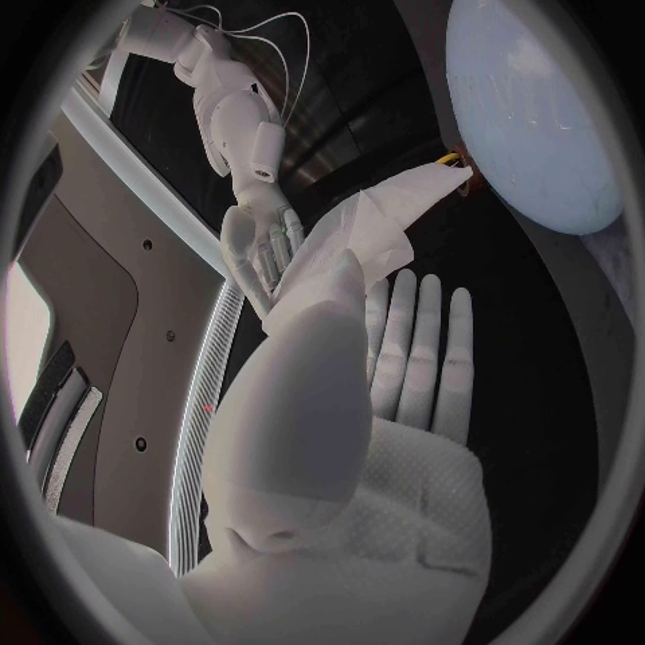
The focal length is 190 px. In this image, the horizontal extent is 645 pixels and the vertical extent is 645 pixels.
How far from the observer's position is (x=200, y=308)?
3.873 feet

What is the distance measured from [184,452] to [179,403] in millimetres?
259

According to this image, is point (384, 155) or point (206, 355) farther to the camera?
point (206, 355)

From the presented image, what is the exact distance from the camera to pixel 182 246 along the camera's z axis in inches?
42.98

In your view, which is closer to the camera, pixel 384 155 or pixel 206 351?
pixel 384 155

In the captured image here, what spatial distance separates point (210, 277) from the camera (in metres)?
1.270

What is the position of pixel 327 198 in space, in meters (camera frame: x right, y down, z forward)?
(0.014, -0.652, 1.088)

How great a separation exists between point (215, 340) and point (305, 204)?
3.320 feet

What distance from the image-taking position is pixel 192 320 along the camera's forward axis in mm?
1117

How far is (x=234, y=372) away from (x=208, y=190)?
108.3 centimetres

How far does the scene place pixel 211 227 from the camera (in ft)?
4.299

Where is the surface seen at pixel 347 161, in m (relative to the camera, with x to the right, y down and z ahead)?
(0.132, -0.768, 0.925)

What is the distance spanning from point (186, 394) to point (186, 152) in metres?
1.341

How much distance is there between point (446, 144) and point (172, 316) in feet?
5.150

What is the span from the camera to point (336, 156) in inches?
35.95

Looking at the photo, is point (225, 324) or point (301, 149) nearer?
point (301, 149)

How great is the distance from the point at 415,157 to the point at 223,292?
1.525 meters

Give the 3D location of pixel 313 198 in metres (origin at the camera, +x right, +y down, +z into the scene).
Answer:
(-0.074, -0.664, 1.106)

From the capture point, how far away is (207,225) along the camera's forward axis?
4.213ft

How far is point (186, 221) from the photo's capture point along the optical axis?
1.127 m

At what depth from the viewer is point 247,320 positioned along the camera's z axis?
4.177ft
